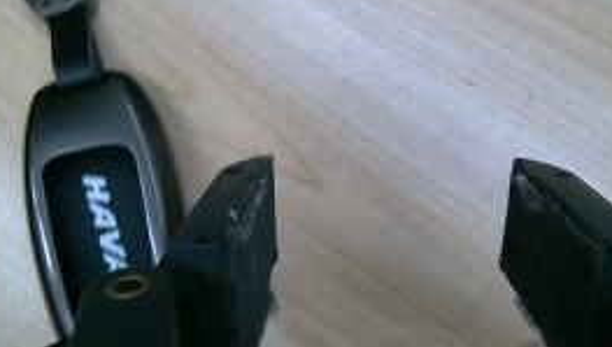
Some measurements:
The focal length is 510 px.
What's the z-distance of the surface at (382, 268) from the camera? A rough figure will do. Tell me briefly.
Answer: Roughly 6 inches from the viewpoint.
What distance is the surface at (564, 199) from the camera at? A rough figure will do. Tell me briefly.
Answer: About 3 inches.
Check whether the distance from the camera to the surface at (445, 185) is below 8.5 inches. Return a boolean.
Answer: true
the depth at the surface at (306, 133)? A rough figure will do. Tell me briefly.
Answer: Looks like 6 inches.
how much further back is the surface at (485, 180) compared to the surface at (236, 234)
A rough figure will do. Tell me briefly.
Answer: Approximately 3 inches.
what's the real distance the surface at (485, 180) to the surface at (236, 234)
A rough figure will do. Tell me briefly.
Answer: About 4 inches apart.
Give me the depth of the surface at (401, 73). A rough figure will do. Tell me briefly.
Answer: Around 6 inches.
